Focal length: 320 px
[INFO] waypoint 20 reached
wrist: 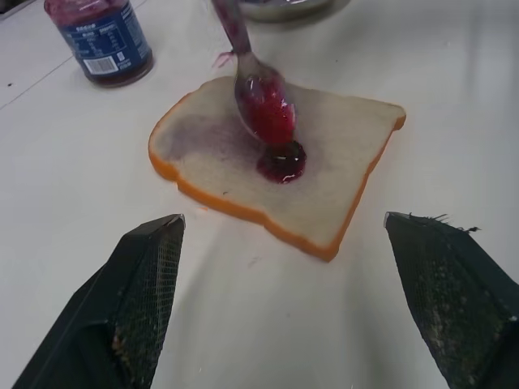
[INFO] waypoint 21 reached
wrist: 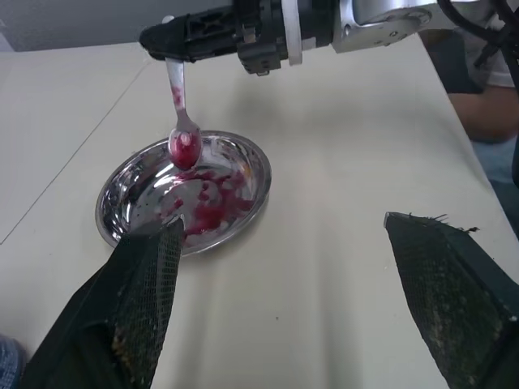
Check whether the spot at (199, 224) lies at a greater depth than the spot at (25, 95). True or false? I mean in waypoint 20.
False.
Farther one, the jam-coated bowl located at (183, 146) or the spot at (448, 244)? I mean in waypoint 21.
The farther one is the jam-coated bowl located at (183, 146).
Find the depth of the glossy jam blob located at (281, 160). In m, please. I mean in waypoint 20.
I'd estimate 0.173 m.
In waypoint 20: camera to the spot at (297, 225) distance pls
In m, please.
About 0.150 m.
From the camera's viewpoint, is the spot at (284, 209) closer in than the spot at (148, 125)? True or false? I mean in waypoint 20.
True.
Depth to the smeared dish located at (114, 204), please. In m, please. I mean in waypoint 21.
Around 0.257 m.
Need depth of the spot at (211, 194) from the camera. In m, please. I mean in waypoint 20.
Close to 0.167 m.
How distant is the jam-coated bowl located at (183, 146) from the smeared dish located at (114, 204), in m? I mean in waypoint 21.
Somewhere around 0.074 m.
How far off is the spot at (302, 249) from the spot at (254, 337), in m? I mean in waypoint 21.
Around 0.068 m, point to point.
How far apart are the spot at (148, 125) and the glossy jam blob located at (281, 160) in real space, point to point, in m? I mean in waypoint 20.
approx 0.109 m
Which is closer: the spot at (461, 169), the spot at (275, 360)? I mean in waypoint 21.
The spot at (275, 360) is in front.
